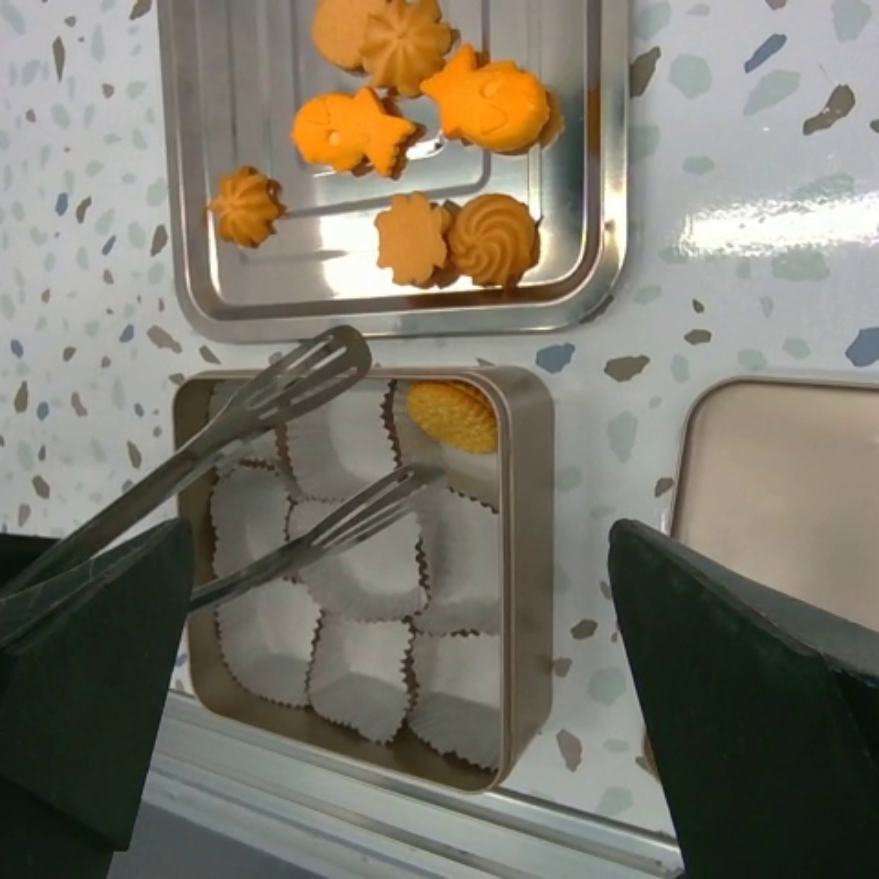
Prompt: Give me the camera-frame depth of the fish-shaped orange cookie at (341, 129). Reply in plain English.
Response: It's roughly 0.34 m from the lens.

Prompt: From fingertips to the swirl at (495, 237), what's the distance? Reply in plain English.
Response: Estimated at 0.21 m.

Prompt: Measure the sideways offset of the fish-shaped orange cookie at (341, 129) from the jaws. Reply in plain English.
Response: About 0.03 m left, I think.

